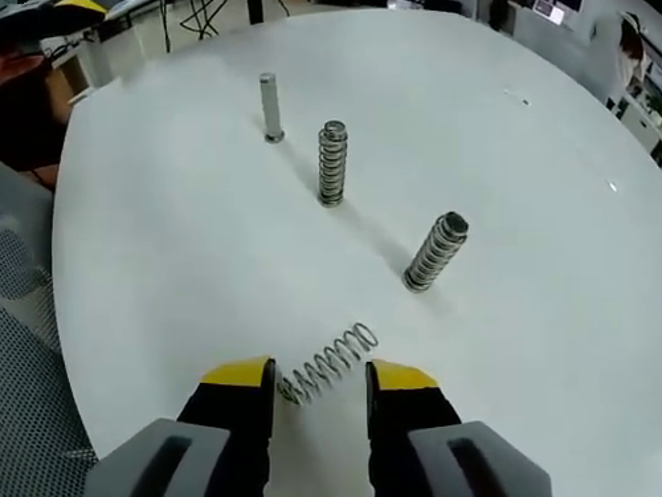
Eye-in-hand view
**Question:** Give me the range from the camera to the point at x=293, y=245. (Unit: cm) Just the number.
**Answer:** 16.5

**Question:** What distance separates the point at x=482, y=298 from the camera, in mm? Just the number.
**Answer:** 152

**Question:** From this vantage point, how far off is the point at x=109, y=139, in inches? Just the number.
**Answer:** 8.9

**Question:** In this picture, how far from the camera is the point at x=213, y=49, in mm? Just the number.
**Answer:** 347

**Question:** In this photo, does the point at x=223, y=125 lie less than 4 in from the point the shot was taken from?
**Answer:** No

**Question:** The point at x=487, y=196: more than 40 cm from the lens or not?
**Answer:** No

